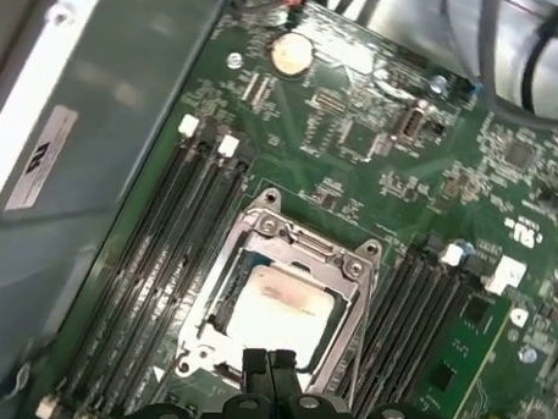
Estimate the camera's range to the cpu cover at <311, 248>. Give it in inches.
9.3in
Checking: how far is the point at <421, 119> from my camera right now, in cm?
23.0cm
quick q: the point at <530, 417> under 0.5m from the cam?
Yes
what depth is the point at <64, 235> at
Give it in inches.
6.9in
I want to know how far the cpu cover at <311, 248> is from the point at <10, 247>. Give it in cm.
13.9cm
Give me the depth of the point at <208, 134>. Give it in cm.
21.8cm
